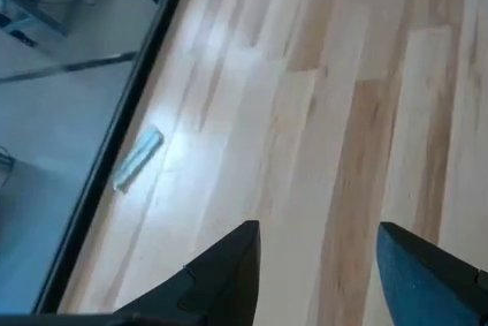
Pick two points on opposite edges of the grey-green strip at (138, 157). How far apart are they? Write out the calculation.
Actual size ≈ 9.1 cm
Edges: (116, 189), (158, 130)
Size in the image = sqrt((158 - 116)^2 + (189 - 130)^2) = 72 px
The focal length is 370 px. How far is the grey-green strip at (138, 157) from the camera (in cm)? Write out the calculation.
Distance = focal length * actual size / size in the image = 370 * 9.1 / 72 = 46.8 cm
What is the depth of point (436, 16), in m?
0.33
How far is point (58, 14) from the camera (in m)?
3.38
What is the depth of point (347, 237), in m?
0.29
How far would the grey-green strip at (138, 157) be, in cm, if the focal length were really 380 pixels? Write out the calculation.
Distance = focal length * actual size / size in the image = 380 * 9.1 / 72 = 48.0 cm
